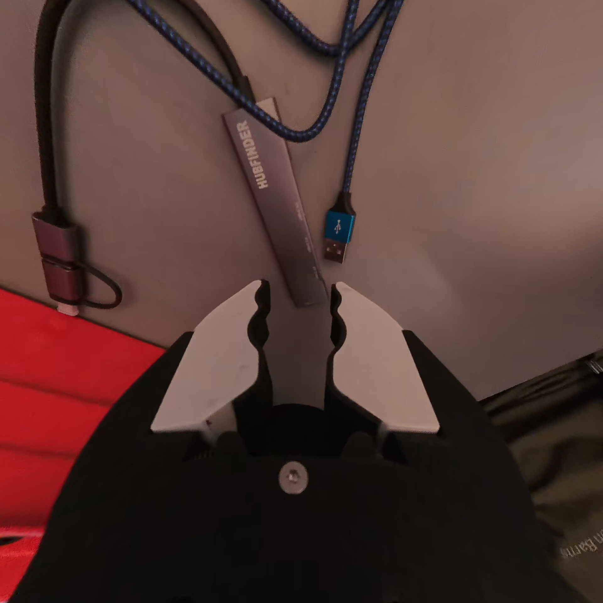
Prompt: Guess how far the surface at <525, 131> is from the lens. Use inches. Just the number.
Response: 4.6

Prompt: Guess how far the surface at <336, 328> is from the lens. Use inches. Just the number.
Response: 4.0

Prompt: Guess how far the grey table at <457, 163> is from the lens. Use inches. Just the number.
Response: 4.8

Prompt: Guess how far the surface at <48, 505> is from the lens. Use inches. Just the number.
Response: 3.6

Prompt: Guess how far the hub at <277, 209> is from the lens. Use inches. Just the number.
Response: 4.9

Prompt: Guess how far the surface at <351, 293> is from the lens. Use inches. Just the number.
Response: 4.5

